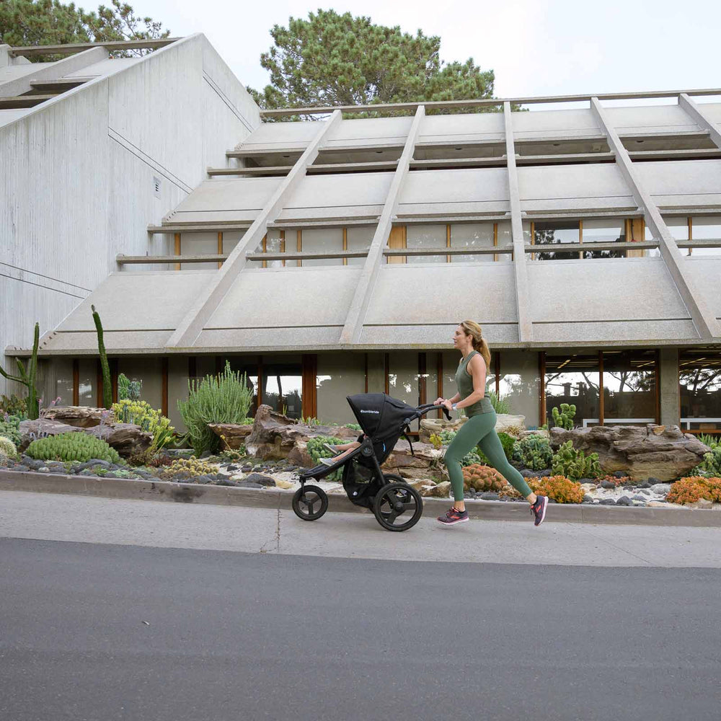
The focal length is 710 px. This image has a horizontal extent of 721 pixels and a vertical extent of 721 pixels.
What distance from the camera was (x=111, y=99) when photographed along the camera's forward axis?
20062 millimetres

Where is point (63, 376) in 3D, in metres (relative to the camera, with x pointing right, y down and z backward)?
(-7.06, 0.38, -16.95)

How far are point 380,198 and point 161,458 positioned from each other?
13.3m

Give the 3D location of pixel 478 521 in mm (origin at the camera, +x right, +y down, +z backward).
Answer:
(1283, 1754, -7777)

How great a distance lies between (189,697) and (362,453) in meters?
4.03

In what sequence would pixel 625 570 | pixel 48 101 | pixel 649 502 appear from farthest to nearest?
pixel 48 101, pixel 649 502, pixel 625 570

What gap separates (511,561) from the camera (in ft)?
19.6

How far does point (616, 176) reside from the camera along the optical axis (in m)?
22.1

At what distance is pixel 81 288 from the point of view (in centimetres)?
1808

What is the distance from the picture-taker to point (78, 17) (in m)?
38.2

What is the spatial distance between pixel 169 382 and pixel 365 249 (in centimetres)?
734

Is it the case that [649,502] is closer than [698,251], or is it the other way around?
[649,502]

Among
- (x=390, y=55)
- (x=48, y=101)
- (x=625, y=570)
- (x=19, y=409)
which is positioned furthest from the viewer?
(x=390, y=55)

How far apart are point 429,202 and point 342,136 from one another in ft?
26.8

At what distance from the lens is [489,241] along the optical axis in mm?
21141

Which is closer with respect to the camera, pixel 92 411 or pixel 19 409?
pixel 92 411

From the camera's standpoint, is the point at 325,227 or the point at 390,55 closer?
the point at 325,227

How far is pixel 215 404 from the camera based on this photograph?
1292 centimetres

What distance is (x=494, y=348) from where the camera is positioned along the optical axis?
14.7 metres

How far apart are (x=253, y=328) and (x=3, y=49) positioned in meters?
20.8

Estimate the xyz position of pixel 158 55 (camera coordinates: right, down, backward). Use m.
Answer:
(-6.50, -9.82, -23.03)

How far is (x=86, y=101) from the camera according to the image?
61.7 ft

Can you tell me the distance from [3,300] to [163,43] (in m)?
16.7
